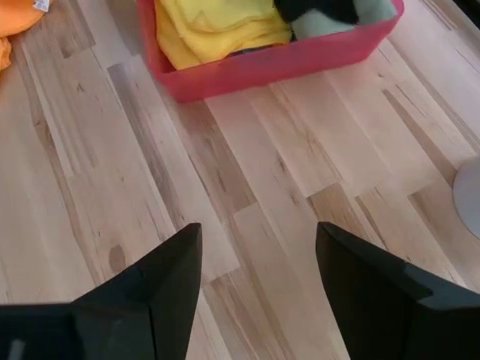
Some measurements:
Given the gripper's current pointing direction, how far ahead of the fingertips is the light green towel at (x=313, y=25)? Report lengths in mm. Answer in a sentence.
The along-axis distance from the fingertips to the light green towel at (x=313, y=25) works out to 243 millimeters.
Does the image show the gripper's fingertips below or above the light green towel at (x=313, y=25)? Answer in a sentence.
The gripper's fingertips appear below the light green towel at (x=313, y=25) in the image.
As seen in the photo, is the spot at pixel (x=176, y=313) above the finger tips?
No.
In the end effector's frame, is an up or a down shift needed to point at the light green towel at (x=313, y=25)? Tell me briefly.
It's up in the gripper's frame.
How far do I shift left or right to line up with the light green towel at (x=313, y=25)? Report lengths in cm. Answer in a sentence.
The TCP must translate sideways to align with the light green towel at (x=313, y=25), by 6.7 centimeters to the right.
